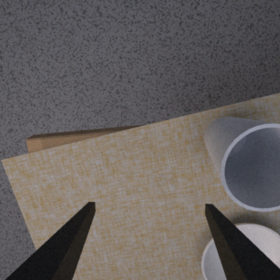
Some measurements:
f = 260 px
is the camera less than 11 cm away from the cup at (260, 161)
=> no
how far behind the spot at pixel (128, 258), depth-wise, is the spot at pixel (158, 8)? In cm, please. Leave out the unit.
=> 68.4
Order the spot at pixel (240, 216) and the spot at pixel (63, 106) by distance to the camera: which is closest?
=> spot at pixel (240, 216)
If I'm looking through this camera, how far away is the spot at pixel (11, 1)? In cm, please. Leave out the unit.
=> 104.2
In this picture, how far from the camera is the spot at pixel (139, 36)? In cm, please. Leave out the unit.
=> 105.9
Could you tell me how far apart the cup at (260, 161) and the spot at pixel (128, 258) really are? In cm, please. Leave out the unit.
=> 21.2
